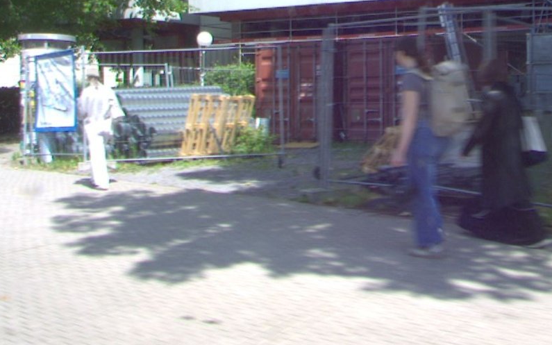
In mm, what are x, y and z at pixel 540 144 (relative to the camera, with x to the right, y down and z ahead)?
(2202, -215, 5465)

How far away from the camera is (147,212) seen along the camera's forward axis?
26.5ft

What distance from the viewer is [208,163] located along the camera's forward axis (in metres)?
13.2

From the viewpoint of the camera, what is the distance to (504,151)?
548 centimetres

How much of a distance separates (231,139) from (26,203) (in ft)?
18.8

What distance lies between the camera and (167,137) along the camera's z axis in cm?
1280

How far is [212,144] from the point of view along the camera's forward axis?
13.9m

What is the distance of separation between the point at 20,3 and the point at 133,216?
52.4 ft

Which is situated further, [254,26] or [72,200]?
[254,26]

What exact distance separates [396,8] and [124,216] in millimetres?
24224

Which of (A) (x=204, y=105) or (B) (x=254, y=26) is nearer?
(A) (x=204, y=105)

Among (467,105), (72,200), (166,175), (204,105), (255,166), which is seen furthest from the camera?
(204,105)

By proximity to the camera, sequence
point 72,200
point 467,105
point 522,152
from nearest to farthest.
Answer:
point 467,105, point 522,152, point 72,200

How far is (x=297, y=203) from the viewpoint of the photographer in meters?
7.98

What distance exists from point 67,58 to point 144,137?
6.44ft

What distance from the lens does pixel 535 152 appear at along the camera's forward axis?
547cm

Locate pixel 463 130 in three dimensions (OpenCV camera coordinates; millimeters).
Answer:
(1439, -301, 5098)

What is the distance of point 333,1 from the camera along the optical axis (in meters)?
30.5

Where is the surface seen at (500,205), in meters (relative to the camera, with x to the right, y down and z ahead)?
(1.85, 0.27, 5.50)

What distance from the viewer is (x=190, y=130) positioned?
1321 centimetres

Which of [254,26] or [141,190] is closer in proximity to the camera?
[141,190]

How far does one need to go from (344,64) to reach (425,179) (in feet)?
41.0

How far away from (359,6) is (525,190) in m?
26.7
